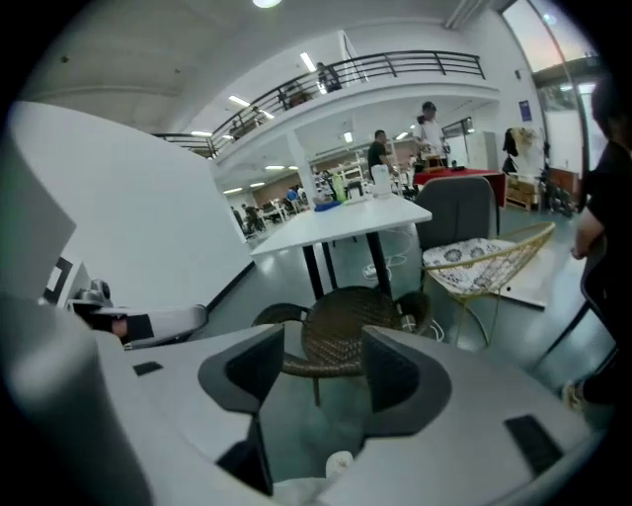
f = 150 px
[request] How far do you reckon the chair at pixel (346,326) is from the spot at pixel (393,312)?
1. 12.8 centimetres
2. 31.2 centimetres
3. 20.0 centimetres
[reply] 3. 20.0 centimetres
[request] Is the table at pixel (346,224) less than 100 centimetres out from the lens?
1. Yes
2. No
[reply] 1. Yes
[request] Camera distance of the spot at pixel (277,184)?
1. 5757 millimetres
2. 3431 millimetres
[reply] 1. 5757 millimetres
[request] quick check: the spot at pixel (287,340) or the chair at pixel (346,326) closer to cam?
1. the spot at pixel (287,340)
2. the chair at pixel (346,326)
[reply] 2. the chair at pixel (346,326)
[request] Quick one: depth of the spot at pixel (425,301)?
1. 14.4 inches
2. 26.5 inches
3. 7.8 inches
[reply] 1. 14.4 inches
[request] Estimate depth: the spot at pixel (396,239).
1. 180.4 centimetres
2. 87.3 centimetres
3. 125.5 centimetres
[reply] 1. 180.4 centimetres
